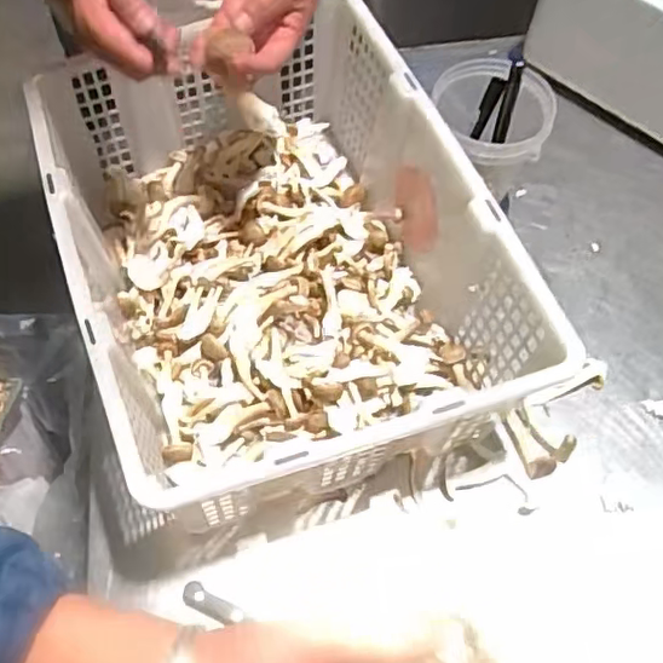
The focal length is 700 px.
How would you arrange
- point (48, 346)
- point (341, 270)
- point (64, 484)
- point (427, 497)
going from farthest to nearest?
point (48, 346) → point (64, 484) → point (341, 270) → point (427, 497)

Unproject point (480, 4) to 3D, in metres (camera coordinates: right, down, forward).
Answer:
(0.303, -0.683, 1.579)

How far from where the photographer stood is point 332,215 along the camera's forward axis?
77.5 cm

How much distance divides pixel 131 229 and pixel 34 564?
1.702 ft

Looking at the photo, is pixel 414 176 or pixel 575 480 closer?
pixel 575 480

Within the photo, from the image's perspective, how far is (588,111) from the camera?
95.2cm

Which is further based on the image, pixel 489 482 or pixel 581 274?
pixel 581 274

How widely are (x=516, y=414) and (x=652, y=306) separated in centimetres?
24.0

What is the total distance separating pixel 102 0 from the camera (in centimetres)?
57.2

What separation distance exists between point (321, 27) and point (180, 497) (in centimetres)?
58.3

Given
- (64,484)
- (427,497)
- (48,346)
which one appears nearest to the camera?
(427,497)

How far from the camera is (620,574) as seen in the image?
64.2 cm

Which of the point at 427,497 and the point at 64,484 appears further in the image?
the point at 64,484

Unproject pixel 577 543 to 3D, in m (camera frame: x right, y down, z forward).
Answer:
(0.218, 0.193, 0.651)

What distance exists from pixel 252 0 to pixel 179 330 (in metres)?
0.305

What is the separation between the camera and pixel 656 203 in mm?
886

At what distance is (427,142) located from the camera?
723 millimetres

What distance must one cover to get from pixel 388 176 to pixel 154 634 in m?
0.598

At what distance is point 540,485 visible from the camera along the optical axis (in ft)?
2.204

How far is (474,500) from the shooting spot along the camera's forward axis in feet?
2.175

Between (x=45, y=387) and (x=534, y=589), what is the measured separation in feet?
2.466

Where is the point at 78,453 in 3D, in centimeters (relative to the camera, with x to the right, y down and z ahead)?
(-33.2, 16.0, 86.9)

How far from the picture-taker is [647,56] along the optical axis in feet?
2.865
